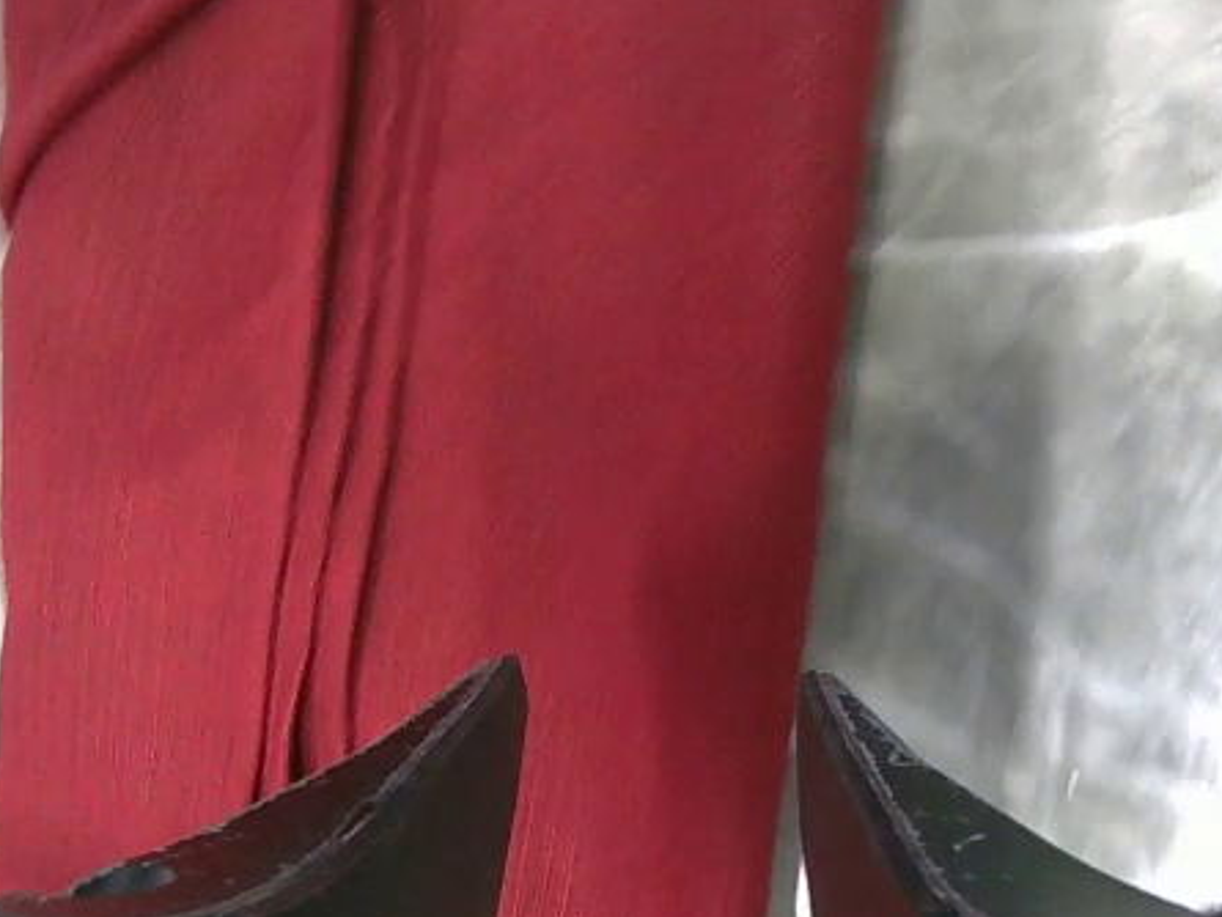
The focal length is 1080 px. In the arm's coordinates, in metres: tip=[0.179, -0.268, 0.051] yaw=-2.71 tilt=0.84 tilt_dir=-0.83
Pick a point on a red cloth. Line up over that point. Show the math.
Red cloth: pixel (435, 218)
Going straight down, the gripper lands at: (732, 655)
Offset right in the picture ≈ -0.056 m
Offset up in the picture ≈ 0.075 m
Picture right, in the arm's axes = (cos(yaw), sin(yaw)) = (cos(-2.71), sin(-2.71)) = (-0.908, -0.418)
Picture up, in the arm's axes = (-sin(yaw), cos(yaw)) = (0.418, -0.908)
Move = offset right · picture right + offset up · picture up = -0.056 · (-0.908, -0.418) + 0.075 · (0.418, -0.908) = (0.082, -0.045) m
New position = tip + move = (0.179, -0.268) + (0.082, -0.045) = (0.261, -0.313) m
Distance to move = √(0.082² + (-0.045)²) = 0.094 m
Already lined up (within 0.02 m)? 0.094 ≥ 0.02, so no
